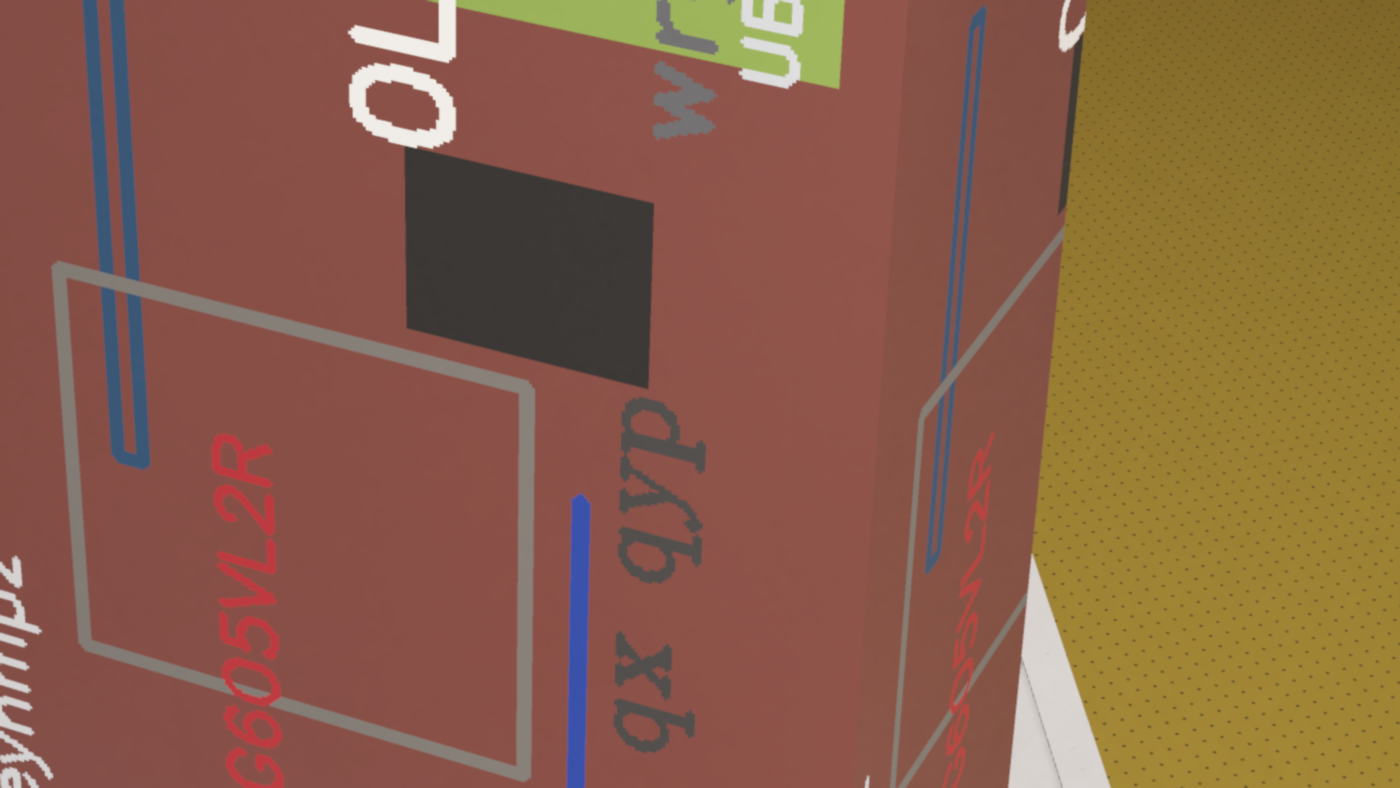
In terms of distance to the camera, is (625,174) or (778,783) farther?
(778,783)

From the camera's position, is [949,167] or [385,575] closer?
[949,167]

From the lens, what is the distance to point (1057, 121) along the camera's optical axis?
1.258 feet

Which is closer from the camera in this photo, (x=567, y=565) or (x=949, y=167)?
(x=949, y=167)

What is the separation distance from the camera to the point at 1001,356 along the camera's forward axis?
385 millimetres

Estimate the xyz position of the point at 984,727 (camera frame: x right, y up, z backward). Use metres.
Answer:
(0.036, -0.042, -0.419)

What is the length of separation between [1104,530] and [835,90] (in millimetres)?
2587

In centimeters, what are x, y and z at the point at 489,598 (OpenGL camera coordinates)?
(-2.4, -2.3, -37.8)

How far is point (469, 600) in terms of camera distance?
37.9cm

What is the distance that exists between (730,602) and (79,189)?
0.285 feet

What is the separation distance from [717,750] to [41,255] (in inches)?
3.76

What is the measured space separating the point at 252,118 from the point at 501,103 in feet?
0.102

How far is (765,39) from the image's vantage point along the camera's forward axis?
12.98 inches

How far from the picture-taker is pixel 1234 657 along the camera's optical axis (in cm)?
272.9

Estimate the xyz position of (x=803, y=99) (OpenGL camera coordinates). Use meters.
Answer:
(0.010, 0.029, -0.331)

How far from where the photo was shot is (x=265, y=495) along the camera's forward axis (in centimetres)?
38.5

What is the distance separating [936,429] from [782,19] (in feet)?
0.192

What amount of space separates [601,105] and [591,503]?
0.157 ft

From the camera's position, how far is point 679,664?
0.371 m

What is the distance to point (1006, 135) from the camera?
365mm

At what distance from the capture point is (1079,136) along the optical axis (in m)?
3.568
